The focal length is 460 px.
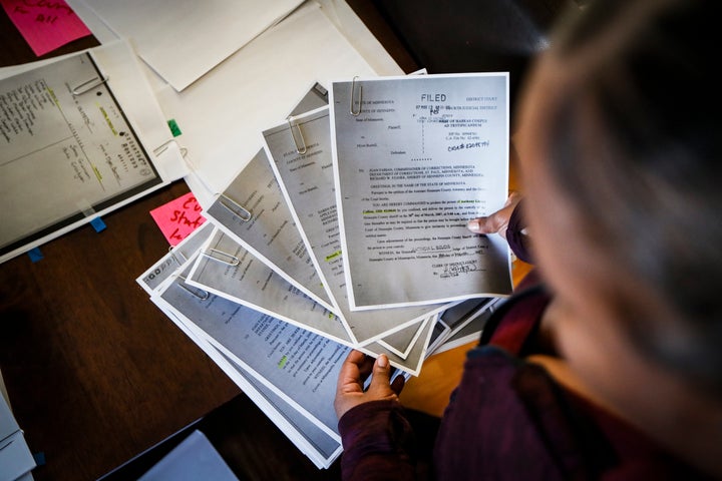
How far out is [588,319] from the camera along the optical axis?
28cm

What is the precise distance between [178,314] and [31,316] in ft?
0.70

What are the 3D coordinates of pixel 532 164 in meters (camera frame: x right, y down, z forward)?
(0.10, -0.04, 0.27)

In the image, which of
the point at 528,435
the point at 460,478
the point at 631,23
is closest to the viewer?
the point at 631,23

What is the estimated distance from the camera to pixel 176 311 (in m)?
0.64

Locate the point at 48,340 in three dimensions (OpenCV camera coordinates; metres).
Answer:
(-0.44, 0.14, 0.65)

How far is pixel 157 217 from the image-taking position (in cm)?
71

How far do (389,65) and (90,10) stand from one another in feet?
1.65

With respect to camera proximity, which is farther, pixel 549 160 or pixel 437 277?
pixel 437 277

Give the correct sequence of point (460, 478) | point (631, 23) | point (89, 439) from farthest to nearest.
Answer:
1. point (89, 439)
2. point (460, 478)
3. point (631, 23)

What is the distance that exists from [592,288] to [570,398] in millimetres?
216

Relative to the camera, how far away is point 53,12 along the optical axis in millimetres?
751

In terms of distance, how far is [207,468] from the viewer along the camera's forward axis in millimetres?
939

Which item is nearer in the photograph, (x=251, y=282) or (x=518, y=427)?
(x=518, y=427)

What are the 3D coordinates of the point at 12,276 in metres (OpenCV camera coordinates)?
(-0.50, 0.05, 0.66)

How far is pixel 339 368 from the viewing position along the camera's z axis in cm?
69

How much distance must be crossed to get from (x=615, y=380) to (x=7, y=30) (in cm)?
95

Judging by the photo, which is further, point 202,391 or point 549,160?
point 202,391

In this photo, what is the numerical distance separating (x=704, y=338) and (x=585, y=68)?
0.14 metres

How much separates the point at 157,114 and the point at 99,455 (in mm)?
511

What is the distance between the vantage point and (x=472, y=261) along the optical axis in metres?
0.67

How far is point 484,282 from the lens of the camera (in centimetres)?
66

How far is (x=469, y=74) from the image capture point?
0.67m
